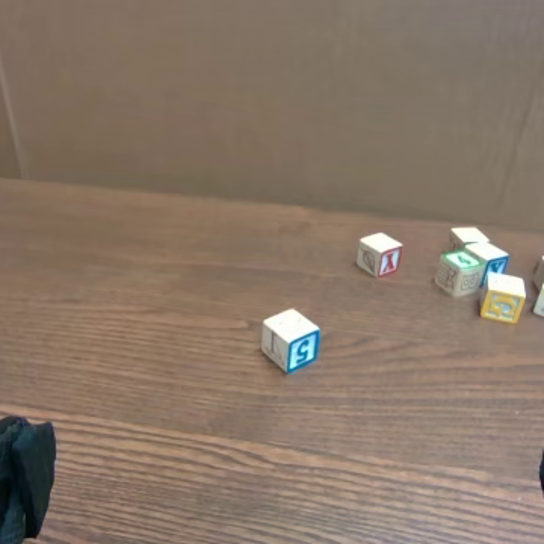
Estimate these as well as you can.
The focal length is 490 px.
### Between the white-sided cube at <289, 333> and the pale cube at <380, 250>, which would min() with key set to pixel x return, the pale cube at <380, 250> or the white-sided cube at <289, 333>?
The white-sided cube.

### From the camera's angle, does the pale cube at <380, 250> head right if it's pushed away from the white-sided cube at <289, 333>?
Yes.

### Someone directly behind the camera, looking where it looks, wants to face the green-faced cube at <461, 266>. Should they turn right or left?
Right.

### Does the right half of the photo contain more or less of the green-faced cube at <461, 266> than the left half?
More.

